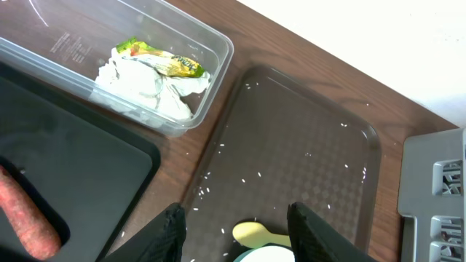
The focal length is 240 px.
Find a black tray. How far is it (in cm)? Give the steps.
Pixel: (288, 137)
Edge pixels: (280, 232), (284, 74)
Span in pixels = √((284 - 280)² + (232 - 74)²) = 158 px
Actual span ≈ 26.1 cm
Depth = focal length × actual span / span in pixels = 240 × 26.1 / 158 = 39.6 cm
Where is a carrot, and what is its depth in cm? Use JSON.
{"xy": [38, 235], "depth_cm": 23.9}
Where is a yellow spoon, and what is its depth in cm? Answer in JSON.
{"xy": [253, 236], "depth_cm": 33.1}
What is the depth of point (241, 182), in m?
0.35
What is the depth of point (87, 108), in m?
0.30
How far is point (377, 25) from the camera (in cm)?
40.1
